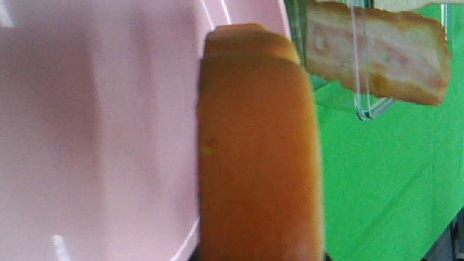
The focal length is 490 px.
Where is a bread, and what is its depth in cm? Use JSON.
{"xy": [262, 238], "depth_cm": 7.0}
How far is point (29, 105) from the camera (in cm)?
16.5
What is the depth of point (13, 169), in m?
0.16
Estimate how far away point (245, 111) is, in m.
0.07
